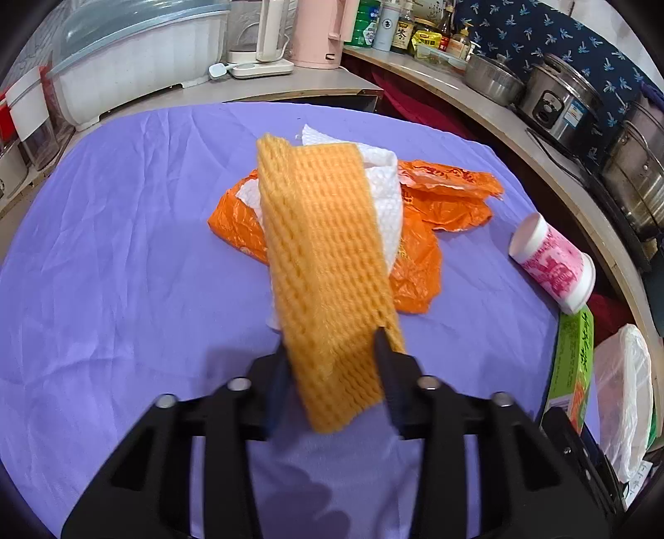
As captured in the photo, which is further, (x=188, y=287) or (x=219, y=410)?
(x=188, y=287)

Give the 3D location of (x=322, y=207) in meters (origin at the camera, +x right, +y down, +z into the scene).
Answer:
(-0.005, -0.027, 0.110)

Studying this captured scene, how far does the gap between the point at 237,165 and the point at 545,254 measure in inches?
10.85

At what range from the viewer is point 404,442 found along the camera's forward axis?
0.109m

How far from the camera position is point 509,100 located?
0.490 meters

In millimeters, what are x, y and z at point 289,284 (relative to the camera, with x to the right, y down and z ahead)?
(-17, 6, 100)

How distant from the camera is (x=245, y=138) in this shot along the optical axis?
0.719 ft

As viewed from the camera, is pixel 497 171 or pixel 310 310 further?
pixel 497 171

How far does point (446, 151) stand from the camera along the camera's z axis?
11.17 inches

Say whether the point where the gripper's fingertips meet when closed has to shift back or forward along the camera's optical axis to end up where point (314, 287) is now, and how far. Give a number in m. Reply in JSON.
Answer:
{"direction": "back", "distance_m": 0.029}

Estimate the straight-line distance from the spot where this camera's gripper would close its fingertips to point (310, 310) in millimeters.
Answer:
37

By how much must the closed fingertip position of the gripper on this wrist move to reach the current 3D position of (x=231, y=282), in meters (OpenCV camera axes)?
(-0.059, -0.027, 0.010)

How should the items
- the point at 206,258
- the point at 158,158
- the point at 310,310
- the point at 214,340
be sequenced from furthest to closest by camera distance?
the point at 158,158 → the point at 206,258 → the point at 214,340 → the point at 310,310

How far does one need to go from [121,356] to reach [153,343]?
0.081 ft

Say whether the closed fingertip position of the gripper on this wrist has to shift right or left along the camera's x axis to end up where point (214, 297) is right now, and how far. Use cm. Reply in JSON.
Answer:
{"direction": "left", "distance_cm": 6.7}

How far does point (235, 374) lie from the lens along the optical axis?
11.5 centimetres

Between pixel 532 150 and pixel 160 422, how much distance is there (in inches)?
23.08

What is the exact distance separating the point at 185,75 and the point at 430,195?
527mm

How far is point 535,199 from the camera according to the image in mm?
390

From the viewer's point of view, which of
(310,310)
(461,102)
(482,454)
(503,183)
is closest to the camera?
(482,454)

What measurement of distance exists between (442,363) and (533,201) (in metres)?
0.484

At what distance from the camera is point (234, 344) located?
0.123 m

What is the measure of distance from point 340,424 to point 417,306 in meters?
0.081

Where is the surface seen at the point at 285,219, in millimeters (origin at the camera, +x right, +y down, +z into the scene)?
(-19, -20, 100)

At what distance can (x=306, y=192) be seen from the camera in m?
0.109

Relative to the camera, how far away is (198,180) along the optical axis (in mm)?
180

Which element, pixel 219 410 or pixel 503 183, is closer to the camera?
pixel 219 410
